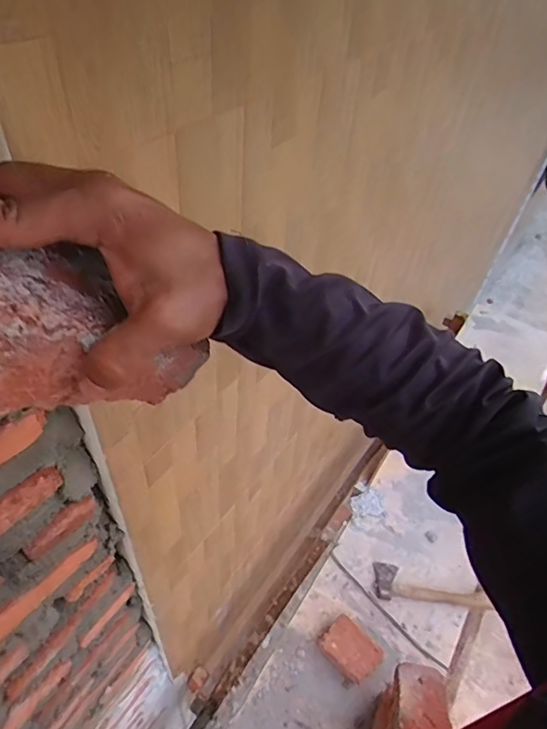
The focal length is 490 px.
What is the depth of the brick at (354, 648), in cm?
123.8
